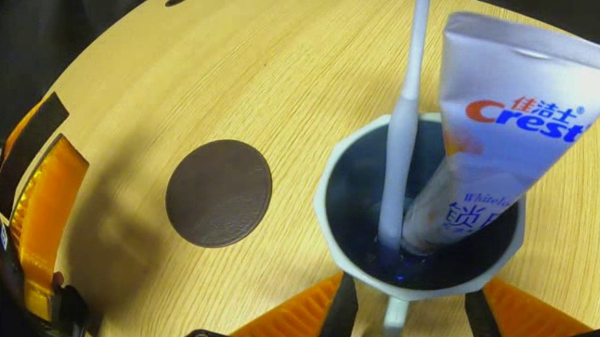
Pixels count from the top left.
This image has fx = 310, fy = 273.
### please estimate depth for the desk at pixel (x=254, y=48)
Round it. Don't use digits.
thirty-one centimetres

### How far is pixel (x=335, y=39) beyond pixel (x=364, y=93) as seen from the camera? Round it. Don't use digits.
four centimetres

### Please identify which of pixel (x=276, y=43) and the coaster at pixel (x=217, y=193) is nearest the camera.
the coaster at pixel (x=217, y=193)

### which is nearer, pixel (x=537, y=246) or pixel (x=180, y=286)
pixel (x=537, y=246)

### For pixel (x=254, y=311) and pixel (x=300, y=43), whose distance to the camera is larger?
pixel (x=300, y=43)

